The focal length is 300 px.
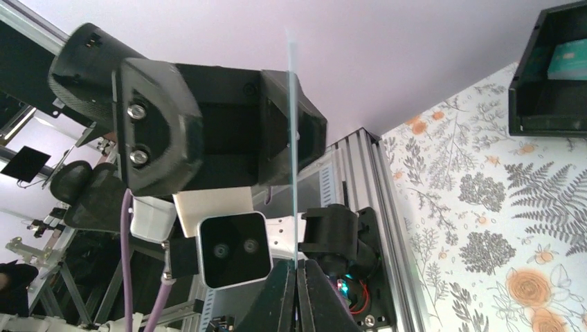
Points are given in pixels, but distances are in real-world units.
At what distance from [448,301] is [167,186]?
0.402 meters

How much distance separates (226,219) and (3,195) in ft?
12.136

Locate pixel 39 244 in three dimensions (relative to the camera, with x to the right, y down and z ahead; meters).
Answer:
(-2.181, 0.647, 2.508)

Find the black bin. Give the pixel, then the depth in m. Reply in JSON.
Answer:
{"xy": [526, 90], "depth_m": 0.406}

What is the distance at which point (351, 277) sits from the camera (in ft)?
1.509

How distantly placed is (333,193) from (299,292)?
573 millimetres

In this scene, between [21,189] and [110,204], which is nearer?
[110,204]

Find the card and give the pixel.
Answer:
(293, 138)

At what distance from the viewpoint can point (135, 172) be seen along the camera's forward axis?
0.143 metres

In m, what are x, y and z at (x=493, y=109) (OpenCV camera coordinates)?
(0.327, -0.097, 0.483)

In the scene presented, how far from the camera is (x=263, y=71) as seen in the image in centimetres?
17.0

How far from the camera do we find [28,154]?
2.713 m

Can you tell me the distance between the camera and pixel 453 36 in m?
0.512

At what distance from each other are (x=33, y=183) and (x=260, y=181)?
371.2 cm

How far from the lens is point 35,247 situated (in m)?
2.503

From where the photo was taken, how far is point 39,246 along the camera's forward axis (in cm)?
249.5

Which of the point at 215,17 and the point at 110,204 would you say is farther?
the point at 110,204

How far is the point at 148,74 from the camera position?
0.397 ft

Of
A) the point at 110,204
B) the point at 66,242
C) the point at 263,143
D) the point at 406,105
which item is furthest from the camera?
the point at 66,242
